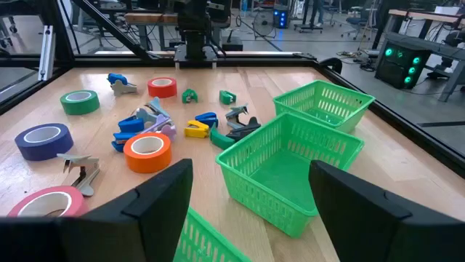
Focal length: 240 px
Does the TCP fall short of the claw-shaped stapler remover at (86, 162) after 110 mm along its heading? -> Yep.
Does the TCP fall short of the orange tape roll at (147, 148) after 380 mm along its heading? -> Nope.
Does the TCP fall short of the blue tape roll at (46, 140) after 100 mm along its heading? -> Yep.
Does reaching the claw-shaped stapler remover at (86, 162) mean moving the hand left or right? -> It's left for the claw-shaped stapler remover at (86, 162).
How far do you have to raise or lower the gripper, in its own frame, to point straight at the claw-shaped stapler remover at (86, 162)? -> Shift 7.8 cm down.
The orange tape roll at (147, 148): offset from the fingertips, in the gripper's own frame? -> Go 13.0 cm left, 8.5 cm down and 20.9 cm forward.
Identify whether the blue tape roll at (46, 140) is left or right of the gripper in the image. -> Left, that's it.
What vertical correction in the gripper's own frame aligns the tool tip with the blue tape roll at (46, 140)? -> The up/down offset of the blue tape roll at (46, 140) from the tool axis, in the tool frame, is 6.8 cm down.
